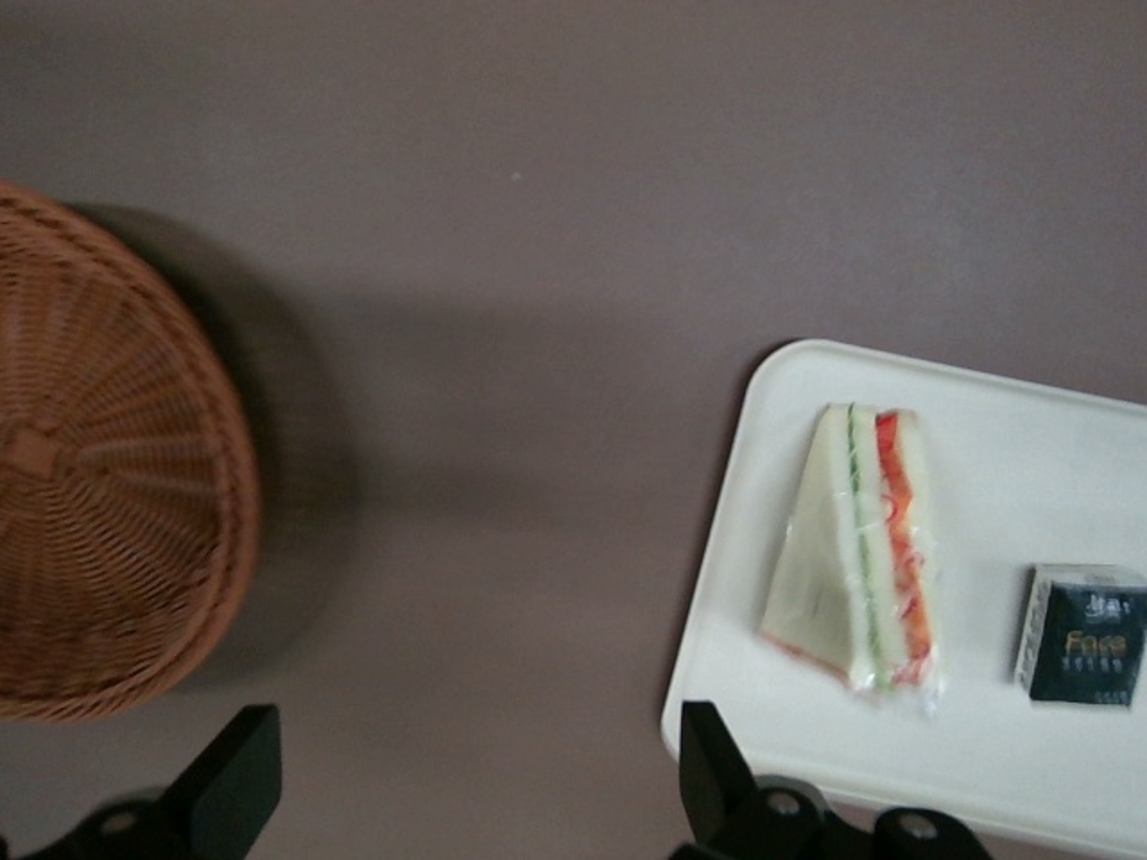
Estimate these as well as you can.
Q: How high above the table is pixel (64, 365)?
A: Its height is 0.017 m.
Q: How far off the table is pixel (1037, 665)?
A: Its height is 0.018 m.
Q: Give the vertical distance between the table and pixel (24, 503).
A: Its height is 0.017 m.
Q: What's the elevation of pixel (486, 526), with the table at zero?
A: Its height is 0.000 m.
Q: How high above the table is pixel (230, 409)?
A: It's 0.056 m up.
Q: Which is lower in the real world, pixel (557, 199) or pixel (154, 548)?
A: Pixel (557, 199) is lower.
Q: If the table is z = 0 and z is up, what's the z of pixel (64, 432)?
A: Its height is 0.017 m.
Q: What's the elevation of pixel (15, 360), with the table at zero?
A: Its height is 0.018 m.
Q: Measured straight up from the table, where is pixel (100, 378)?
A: It's 0.017 m up.
